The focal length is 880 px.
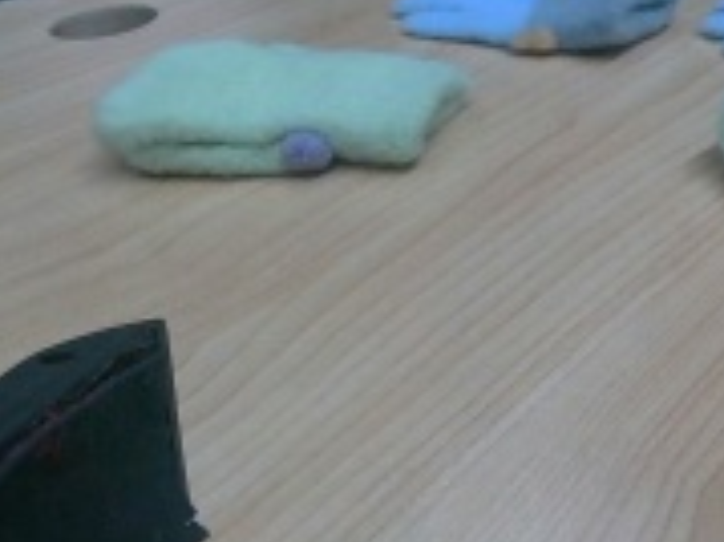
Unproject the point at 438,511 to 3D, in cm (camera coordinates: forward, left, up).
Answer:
(16.6, -1.5, -4.6)

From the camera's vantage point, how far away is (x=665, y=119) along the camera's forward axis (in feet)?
0.968

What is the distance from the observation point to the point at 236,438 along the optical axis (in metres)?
0.194

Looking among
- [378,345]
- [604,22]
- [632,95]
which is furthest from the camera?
[604,22]

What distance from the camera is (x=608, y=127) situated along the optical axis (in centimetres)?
29.5

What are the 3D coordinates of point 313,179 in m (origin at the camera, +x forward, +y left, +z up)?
(0.291, 0.014, 0.029)

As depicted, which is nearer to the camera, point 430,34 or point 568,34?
point 568,34

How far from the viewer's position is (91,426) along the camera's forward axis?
81 mm

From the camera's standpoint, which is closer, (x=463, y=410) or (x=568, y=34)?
(x=463, y=410)

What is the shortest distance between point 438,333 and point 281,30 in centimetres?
25.0

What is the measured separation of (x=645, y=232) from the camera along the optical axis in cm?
23.7

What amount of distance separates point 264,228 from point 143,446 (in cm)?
18.2

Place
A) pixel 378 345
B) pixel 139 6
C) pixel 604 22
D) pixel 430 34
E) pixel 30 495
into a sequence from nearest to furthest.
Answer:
pixel 30 495
pixel 378 345
pixel 604 22
pixel 430 34
pixel 139 6

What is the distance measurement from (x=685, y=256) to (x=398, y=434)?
3.75 inches

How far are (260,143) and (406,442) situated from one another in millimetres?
138

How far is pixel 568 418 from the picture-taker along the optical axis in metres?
0.181

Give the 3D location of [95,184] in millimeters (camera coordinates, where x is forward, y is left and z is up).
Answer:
(310, 84, 28)

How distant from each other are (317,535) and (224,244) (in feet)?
0.383

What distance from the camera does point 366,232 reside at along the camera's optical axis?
25.9 cm

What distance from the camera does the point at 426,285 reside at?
0.760 ft

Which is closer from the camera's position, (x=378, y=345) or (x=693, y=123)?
(x=378, y=345)

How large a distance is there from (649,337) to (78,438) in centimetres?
15.0

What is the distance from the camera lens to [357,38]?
400 millimetres
